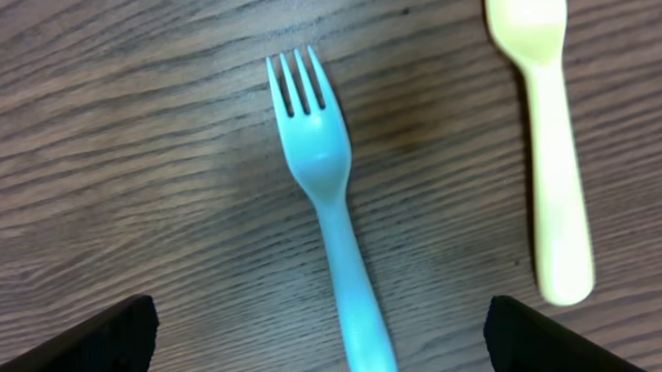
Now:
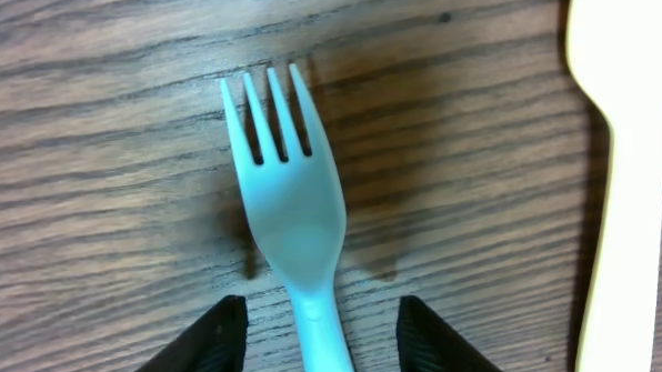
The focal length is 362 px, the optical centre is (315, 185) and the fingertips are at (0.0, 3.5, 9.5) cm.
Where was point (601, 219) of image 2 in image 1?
[531, 144]
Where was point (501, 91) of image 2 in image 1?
[450, 57]
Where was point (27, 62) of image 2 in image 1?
[145, 62]
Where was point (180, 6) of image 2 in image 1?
[237, 19]
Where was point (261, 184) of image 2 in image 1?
[293, 131]
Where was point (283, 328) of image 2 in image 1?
[315, 242]
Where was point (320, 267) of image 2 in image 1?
[335, 185]
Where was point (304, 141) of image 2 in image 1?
[320, 99]
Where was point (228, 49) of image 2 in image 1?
[268, 43]
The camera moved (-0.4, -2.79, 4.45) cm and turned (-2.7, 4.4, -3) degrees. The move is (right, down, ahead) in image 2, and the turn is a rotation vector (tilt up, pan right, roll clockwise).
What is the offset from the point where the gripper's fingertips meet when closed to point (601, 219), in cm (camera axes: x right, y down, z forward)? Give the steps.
Match in image 1: (531, 144)
Lens distortion: small
With the camera's turn undone = (531, 144) rotated by (2.7, -4.4, 3) degrees = (498, 139)
Shift in x = 498 - 601 = -103 px
Pixels from centre = 498 - 315 = 183 px
Depth = (focal length * move right - pixels from centre * move ahead) / shift = (362 * (-0.4) - 183 * 4.45) / (-103) = (-144.8 - 814.35) / (-103) = -959.15 / (-103) = 9.3 cm
Right of the camera = (x - centre x) * depth / focal length = (601 - 315) * 9.3 / 362 = 7.3 cm
Down from the camera = (y - centre y) * depth / focal length = (219 - 185) * 9.3 / 362 = 0.9 cm
Offset = (right, down, depth) - fingertips = (7.3, 0.9, 9.3) - (0.0, 3.5, 9.5) = (7.3, -2.6, -0.2) cm
If I closed now, would that point be between the fingertips? no
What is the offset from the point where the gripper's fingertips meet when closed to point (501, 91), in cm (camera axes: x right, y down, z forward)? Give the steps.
Match in image 1: (450, 57)
Lens distortion: small
With the camera's turn undone = (450, 57) rotated by (2.7, -4.4, 3) degrees = (428, 48)
Shift in x = 428 - 501 = -73 px
Pixels from centre = 428 - 315 = 113 px
Depth = (focal length * move right - pixels from centre * move ahead) / shift = (362 * (-0.4) - 113 * 4.45) / (-73) = (-144.8 - 502.85) / (-73) = -647.65 / (-73) = 8.9 cm
Right of the camera = (x - centre x) * depth / focal length = (501 - 315) * 8.9 / 362 = 4.6 cm
Down from the camera = (y - centre y) * depth / focal length = (91 - 185) * 8.9 / 362 = -2.3 cm
Offset = (right, down, depth) - fingertips = (4.6, -2.3, 8.9) - (0.0, 3.5, 9.5) = (4.6, -5.8, -0.6) cm
If I closed now, would that point be between the fingertips? no
